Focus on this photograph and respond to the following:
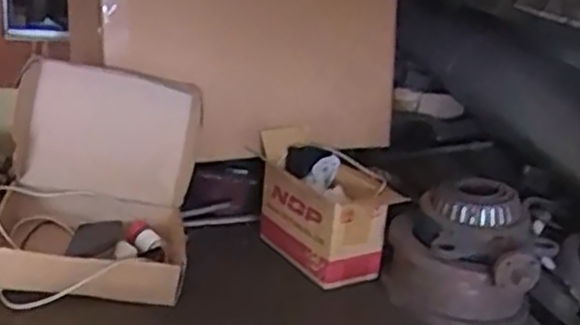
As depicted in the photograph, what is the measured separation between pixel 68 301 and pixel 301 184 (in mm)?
389

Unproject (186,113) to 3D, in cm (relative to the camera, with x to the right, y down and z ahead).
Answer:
(-16.8, -7.9, 116.6)

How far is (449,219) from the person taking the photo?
3.533 ft

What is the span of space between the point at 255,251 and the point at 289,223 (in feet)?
0.558

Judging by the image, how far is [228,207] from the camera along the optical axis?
133.9cm

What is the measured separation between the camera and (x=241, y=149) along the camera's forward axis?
125.9cm

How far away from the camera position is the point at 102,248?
1129 mm

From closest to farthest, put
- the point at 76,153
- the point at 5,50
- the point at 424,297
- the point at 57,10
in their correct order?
the point at 424,297
the point at 76,153
the point at 5,50
the point at 57,10

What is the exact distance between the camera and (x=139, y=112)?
1189mm

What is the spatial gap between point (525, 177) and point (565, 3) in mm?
356

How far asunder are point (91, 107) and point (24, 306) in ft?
1.208

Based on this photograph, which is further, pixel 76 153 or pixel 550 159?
pixel 550 159

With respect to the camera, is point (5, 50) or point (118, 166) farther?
point (5, 50)

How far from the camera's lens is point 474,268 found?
104.7 centimetres

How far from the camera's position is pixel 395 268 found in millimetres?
1144

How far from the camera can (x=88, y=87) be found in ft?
3.919

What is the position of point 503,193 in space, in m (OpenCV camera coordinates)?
(0.319, 0.046, 1.120)

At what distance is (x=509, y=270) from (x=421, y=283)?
0.128m

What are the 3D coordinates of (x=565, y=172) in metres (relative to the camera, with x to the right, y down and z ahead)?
(0.507, 0.017, 1.382)

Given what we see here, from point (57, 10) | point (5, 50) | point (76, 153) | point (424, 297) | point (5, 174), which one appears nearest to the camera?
point (424, 297)

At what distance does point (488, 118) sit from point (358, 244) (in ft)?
2.114

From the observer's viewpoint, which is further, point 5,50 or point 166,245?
point 5,50

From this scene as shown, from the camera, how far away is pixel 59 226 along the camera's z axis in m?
1.146
